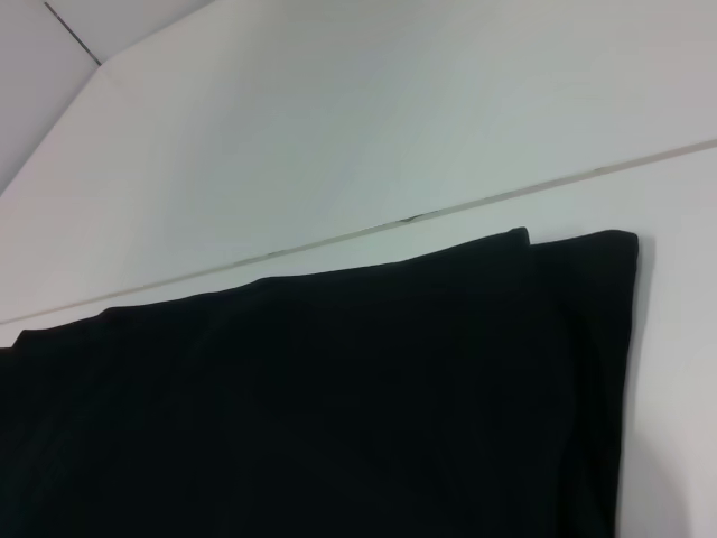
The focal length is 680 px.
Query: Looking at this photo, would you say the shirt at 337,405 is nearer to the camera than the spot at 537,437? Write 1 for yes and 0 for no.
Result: 0
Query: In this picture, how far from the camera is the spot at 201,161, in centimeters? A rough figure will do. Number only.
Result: 67
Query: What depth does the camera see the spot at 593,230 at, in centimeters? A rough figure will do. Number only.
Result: 35
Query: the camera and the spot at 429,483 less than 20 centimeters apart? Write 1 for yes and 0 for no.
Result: 0
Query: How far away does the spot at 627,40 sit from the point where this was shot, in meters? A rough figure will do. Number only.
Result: 0.44
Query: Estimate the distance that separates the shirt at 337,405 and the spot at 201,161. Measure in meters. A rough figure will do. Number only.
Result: 0.39
